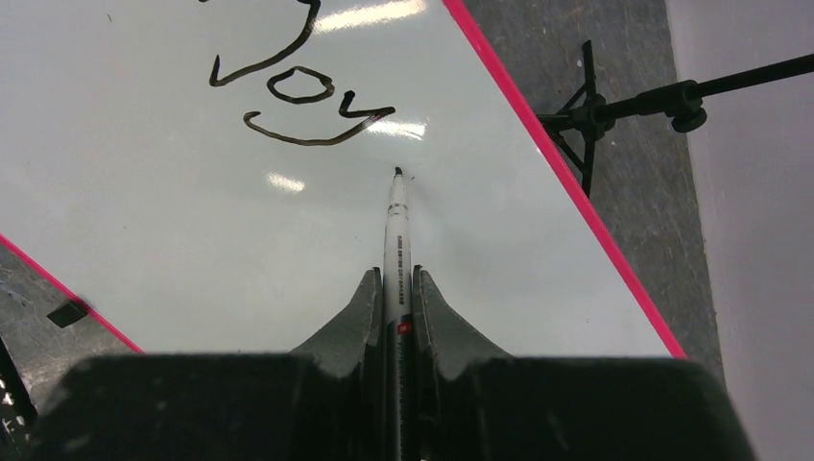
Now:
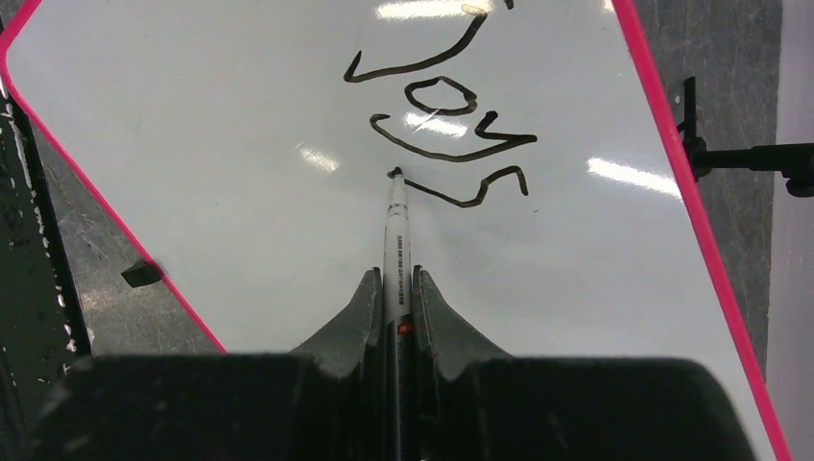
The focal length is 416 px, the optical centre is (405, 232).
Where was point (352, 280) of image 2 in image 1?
[269, 278]
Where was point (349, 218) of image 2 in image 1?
[250, 217]
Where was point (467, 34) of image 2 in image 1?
[308, 22]
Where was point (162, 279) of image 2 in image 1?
[90, 313]
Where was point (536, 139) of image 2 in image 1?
[394, 110]
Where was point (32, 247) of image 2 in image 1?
out of view
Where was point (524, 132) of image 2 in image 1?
[382, 105]
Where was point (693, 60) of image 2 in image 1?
[587, 25]
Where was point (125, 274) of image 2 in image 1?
[51, 315]
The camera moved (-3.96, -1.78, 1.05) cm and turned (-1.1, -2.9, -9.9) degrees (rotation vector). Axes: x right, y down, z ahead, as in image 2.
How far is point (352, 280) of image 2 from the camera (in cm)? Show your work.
Same point in image 1: (269, 278)
Lens distortion: small
Without the rotation = (269, 278) rotated by (1.1, 2.9, 9.9) degrees = (287, 247)
Parallax in x = 287 − 352 = -65 px
Pixels from centre = 287 − 405 = -118 px
Depth = (focal length × move right − pixels from centre × move ahead) ÷ parallax = (416 × (-3.96) − (-118) × 1.05) ÷ (-65) = (-1647.36 − (-123.9)) ÷ (-65) = -1523.46 ÷ (-65) = 23.4 cm
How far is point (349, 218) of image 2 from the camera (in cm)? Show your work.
Same point in image 1: (250, 217)
Lens distortion: small
Without the rotation = (250, 217) rotated by (1.1, 2.9, 9.9) degrees = (279, 185)
Parallax in x = 279 − 349 = -70 px
Pixels from centre = 279 − 405 = -126 px
Depth = (focal length × move right − pixels from centre × move ahead) ÷ parallax = (416 × (-3.96) − (-126) × 1.05) ÷ (-70) = (-1647.36 − (-132.3)) ÷ (-70) = -1515.06 ÷ (-70) = 21.6 cm
